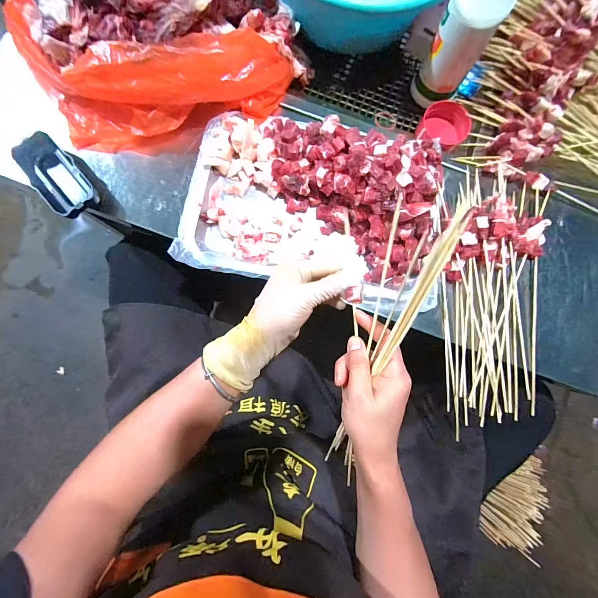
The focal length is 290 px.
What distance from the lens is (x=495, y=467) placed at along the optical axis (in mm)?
391

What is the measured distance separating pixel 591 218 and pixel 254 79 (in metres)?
0.482

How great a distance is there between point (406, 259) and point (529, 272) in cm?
18.3

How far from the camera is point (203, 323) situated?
0.432m

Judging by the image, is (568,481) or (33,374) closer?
(33,374)

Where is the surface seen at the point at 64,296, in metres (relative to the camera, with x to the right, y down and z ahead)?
(-0.738, -0.009, 0.925)

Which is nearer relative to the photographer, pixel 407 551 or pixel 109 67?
pixel 407 551

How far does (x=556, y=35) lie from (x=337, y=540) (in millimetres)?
640

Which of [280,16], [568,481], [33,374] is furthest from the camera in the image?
[568,481]

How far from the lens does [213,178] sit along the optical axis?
377 millimetres

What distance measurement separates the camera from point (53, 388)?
0.902m

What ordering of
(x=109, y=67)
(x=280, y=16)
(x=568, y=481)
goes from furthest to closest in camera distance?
1. (x=568, y=481)
2. (x=280, y=16)
3. (x=109, y=67)

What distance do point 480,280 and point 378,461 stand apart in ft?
0.845

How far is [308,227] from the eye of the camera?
38.2 cm

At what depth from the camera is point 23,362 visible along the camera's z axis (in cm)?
88.7

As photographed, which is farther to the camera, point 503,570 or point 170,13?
point 503,570

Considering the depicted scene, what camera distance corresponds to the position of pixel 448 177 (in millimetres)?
406

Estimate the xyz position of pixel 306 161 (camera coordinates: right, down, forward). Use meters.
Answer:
(0.010, -0.168, 0.360)

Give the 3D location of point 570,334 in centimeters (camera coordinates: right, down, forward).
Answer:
(35.4, 4.6, 38.2)

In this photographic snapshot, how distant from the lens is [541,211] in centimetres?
38.8

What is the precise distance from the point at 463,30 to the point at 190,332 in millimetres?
499

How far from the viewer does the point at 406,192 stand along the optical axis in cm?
33.5

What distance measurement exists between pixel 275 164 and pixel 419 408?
0.411 meters
